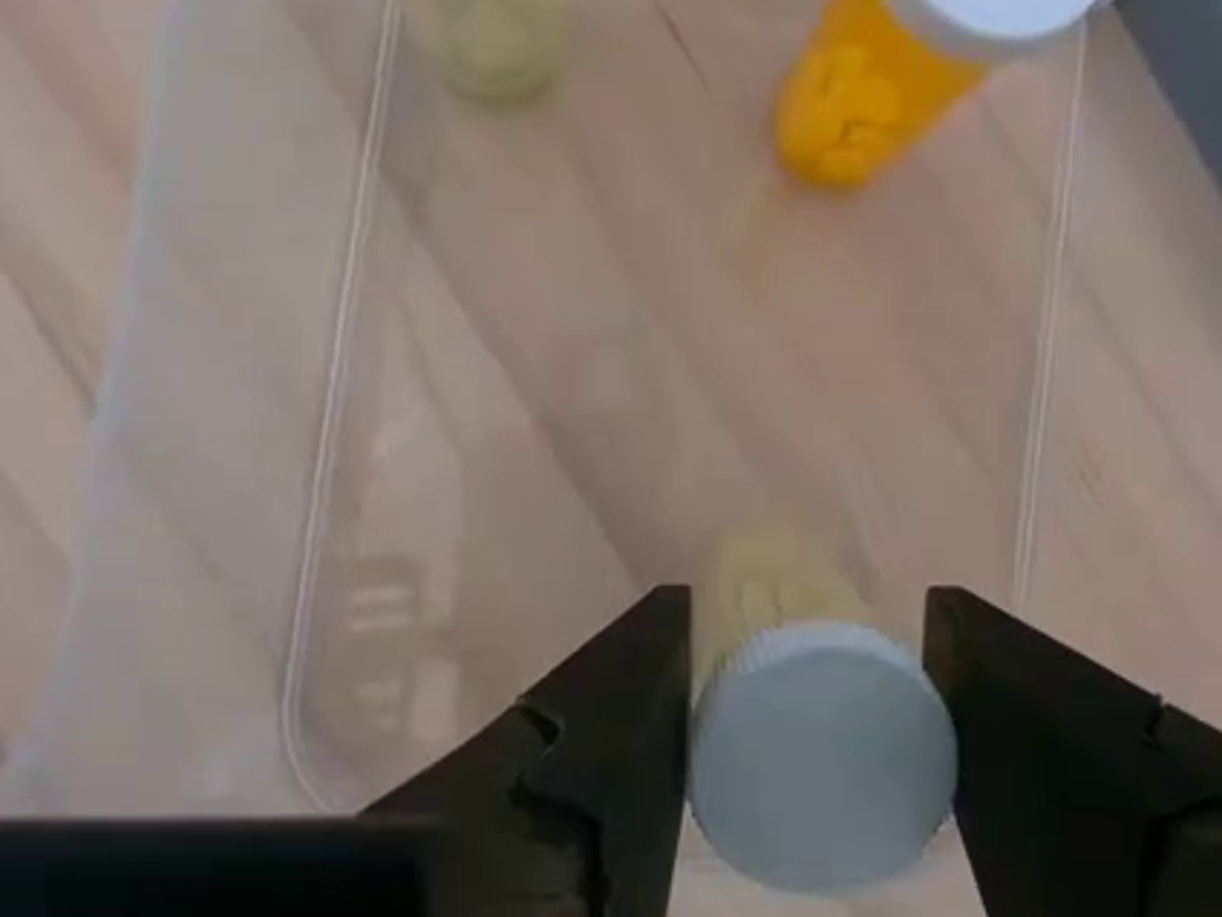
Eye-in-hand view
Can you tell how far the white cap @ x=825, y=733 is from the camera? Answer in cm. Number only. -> 8.7
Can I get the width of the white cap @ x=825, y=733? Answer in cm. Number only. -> 2.5
